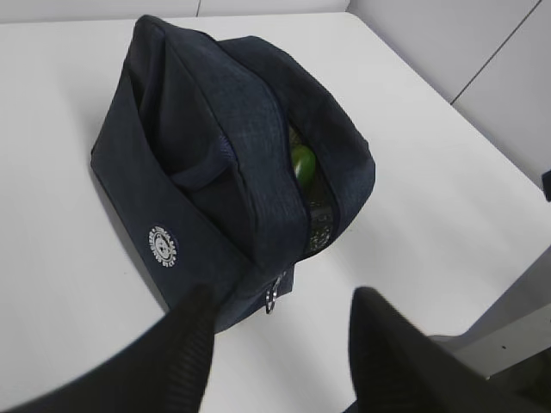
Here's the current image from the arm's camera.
**Question:** Right or left: which way to slide the gripper toward the bag fabric at [207, 118]?
**Answer:** Left!

**Question:** How far is the bag fabric at [207, 118] from where the picture was taken? A rough figure will do.
**Answer:** The depth is 0.27 m.

**Question:** Would you say the end effector should go up or down, in its camera view, to point directly at the bag fabric at [207, 118]?
**Answer:** It has to go up to point at the bag fabric at [207, 118].

